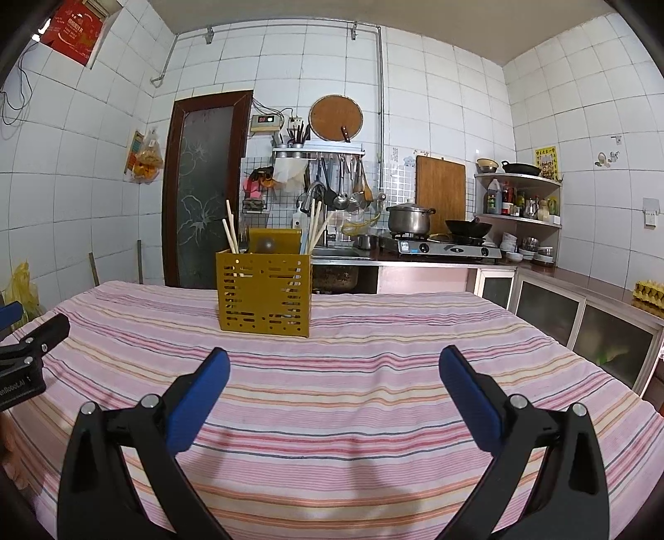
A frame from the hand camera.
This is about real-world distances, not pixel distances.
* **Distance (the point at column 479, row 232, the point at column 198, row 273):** 1.91 metres.
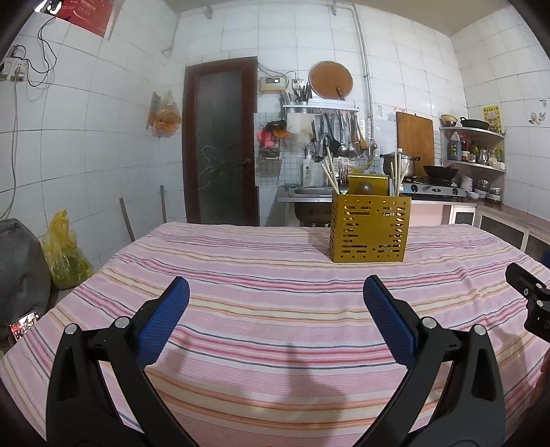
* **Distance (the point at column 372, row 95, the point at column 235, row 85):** 1.15 metres.
